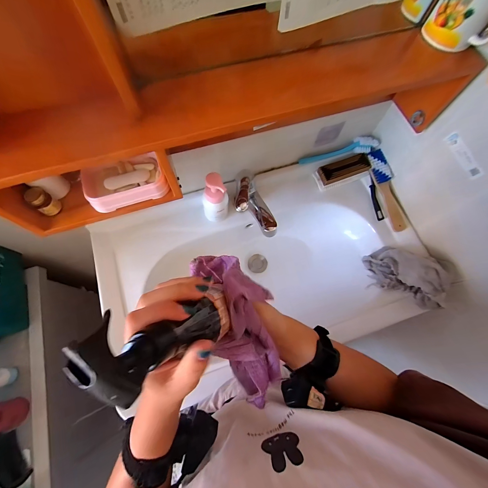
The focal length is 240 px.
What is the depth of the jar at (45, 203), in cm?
39.1
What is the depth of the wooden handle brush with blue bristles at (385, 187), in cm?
66.0
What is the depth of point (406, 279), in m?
0.569
